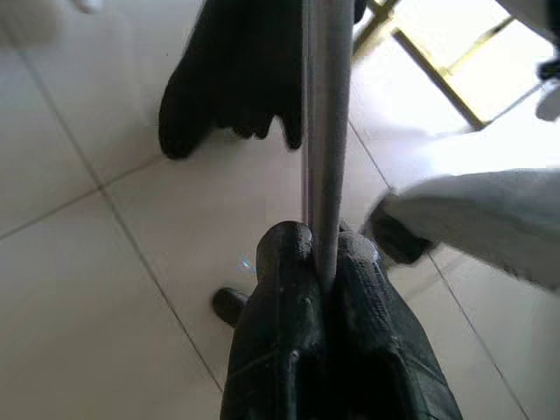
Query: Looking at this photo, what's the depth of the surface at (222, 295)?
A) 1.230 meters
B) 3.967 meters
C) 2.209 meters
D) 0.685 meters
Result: D) 0.685 meters
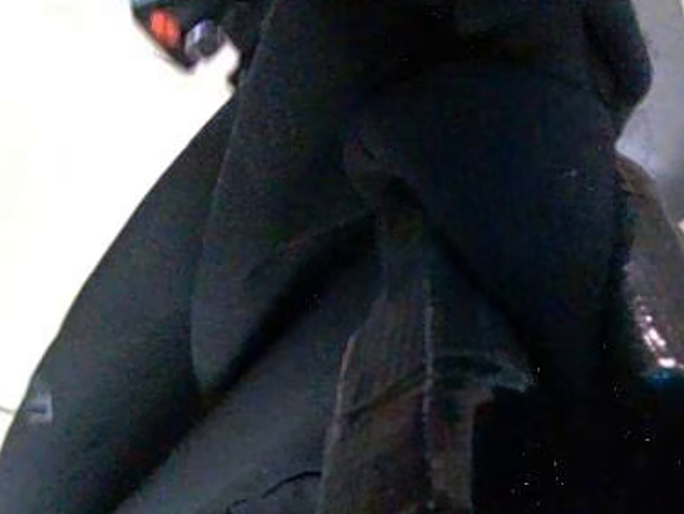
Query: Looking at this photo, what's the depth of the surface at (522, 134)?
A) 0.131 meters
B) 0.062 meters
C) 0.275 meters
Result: B) 0.062 meters
